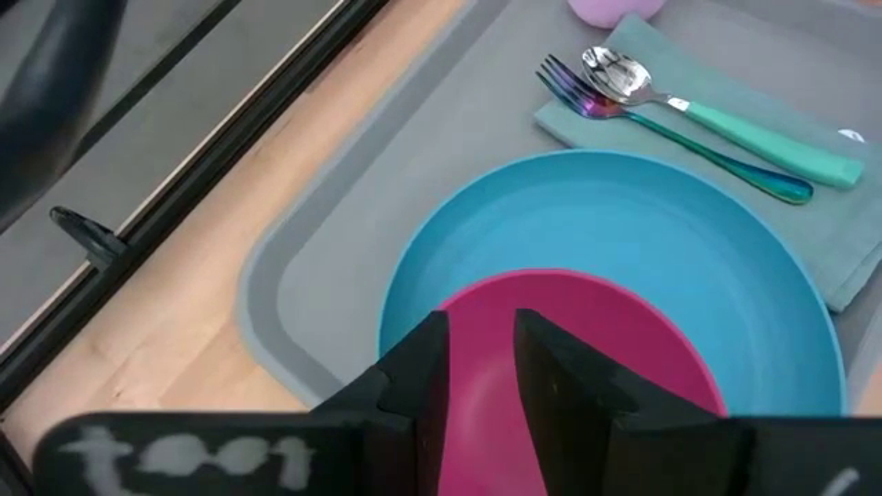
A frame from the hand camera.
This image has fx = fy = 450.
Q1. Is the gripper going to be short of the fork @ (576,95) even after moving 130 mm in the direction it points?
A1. Yes.

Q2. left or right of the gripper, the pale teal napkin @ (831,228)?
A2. Right.

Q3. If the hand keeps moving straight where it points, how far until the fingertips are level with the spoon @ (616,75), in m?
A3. 0.271 m.

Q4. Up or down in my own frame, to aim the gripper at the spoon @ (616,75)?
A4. Up.

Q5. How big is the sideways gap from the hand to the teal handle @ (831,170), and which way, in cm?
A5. Right 23.8 cm.

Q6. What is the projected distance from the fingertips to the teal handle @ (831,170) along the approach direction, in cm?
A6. 18.9 cm.

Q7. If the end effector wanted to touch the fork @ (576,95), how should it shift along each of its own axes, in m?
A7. Right 0.091 m; up 0.052 m; forward 0.268 m.

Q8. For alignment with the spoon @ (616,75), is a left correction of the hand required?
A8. No.

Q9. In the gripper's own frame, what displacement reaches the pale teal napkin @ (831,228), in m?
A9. Right 0.236 m; down 0.026 m; forward 0.174 m.

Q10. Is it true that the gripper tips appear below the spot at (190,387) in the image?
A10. No.

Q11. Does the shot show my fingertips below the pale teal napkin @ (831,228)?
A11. Yes.

